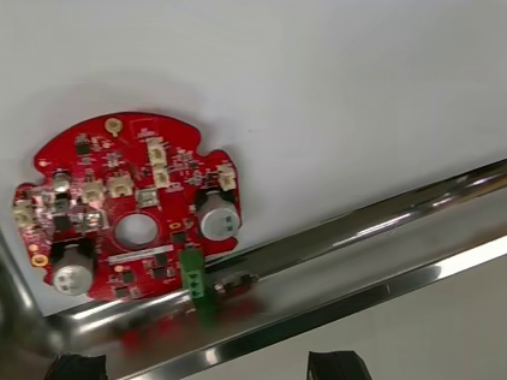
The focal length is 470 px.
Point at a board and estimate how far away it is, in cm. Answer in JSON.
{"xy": [130, 213], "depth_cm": 19.6}
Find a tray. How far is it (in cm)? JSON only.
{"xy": [332, 238], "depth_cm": 22.3}
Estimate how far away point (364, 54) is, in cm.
20.3
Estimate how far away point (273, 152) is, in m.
0.209
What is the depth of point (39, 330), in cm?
20.7
